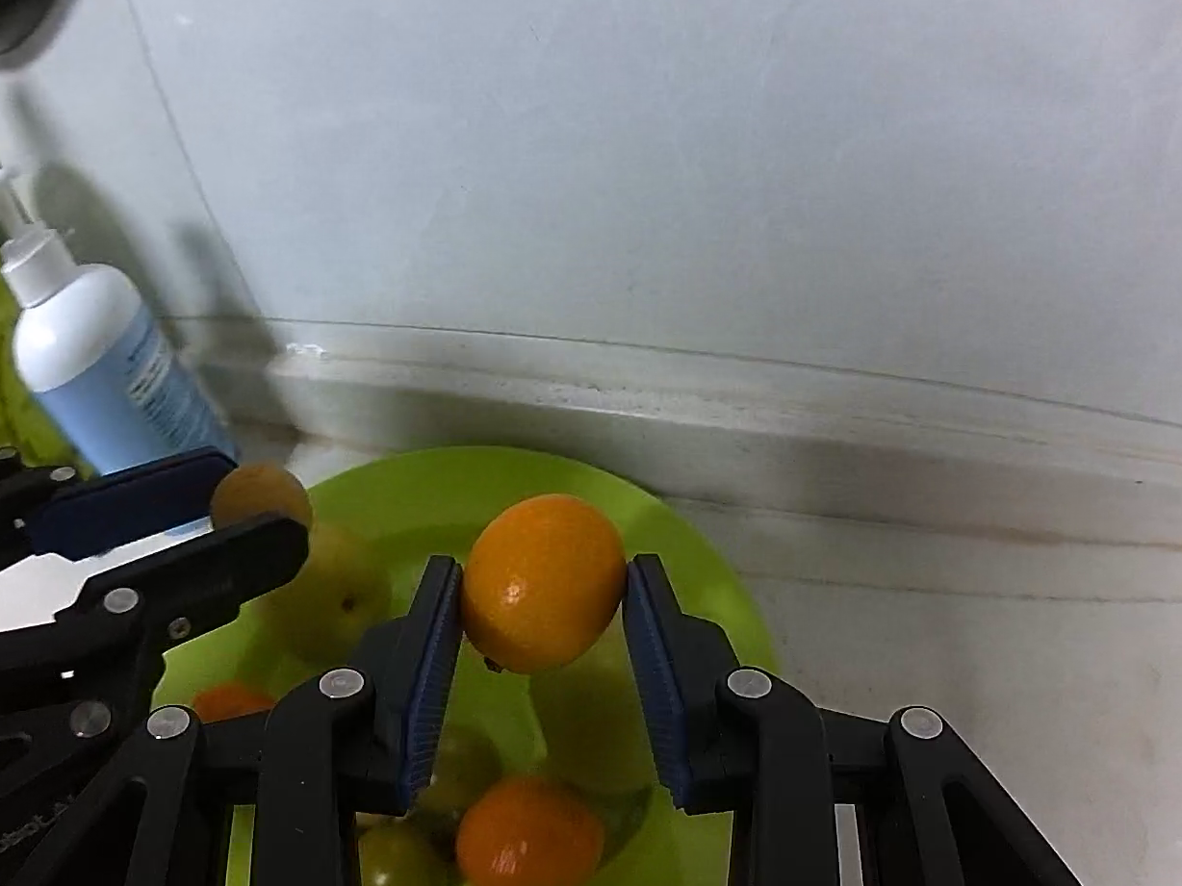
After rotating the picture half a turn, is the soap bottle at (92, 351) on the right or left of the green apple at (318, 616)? right
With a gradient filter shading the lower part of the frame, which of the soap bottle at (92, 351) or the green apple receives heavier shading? the green apple
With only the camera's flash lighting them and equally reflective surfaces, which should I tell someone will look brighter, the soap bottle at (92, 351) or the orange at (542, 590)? the orange
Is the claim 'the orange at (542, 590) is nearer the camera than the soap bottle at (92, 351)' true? yes
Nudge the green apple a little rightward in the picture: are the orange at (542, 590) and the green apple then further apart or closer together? closer together
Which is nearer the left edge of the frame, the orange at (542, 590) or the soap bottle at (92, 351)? the soap bottle
